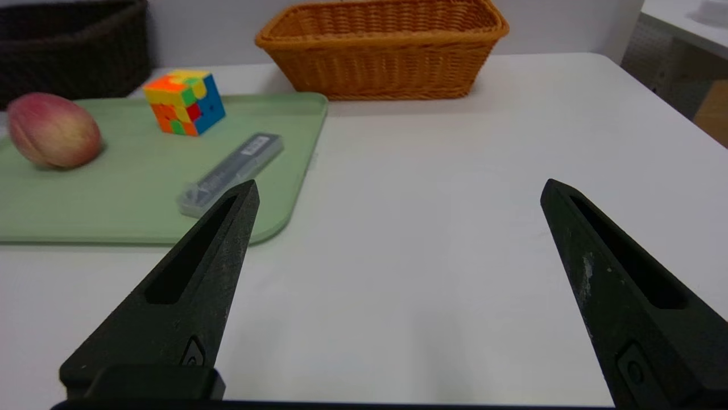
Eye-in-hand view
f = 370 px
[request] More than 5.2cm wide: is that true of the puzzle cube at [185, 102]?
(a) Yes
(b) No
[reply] (a) Yes
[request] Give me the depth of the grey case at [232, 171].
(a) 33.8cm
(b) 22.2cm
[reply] (a) 33.8cm
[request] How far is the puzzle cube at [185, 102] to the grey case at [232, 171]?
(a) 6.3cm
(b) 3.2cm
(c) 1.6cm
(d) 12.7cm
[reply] (d) 12.7cm
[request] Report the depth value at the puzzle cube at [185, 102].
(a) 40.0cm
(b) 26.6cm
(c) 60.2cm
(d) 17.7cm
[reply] (a) 40.0cm
